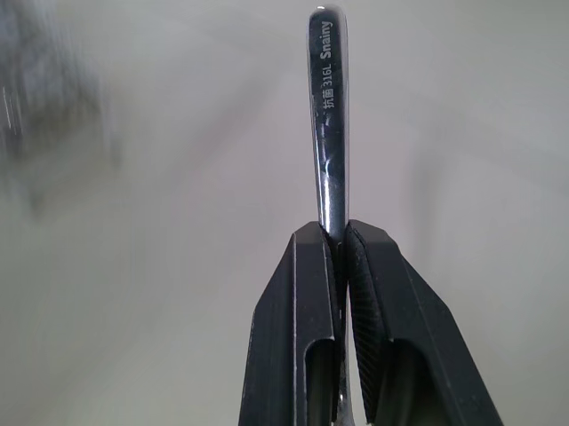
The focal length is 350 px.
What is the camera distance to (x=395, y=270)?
6.9 cm

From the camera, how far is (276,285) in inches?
2.80

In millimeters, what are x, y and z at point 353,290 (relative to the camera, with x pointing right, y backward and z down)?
(16, -79, 18)

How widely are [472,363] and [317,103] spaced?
69 mm

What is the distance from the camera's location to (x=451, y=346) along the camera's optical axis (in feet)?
0.195

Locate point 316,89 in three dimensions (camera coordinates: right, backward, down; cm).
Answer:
(1.0, -9.5, -3.3)

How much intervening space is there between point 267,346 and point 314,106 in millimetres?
64

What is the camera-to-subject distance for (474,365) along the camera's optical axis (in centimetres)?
5.8

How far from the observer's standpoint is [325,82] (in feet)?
0.305

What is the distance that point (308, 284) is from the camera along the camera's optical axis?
2.69 inches

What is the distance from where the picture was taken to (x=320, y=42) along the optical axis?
9.3 cm

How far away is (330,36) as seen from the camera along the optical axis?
0.092 metres

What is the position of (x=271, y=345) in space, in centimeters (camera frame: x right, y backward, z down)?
(-0.1, -5.9, 2.3)

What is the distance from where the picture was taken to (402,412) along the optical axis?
6.3 cm
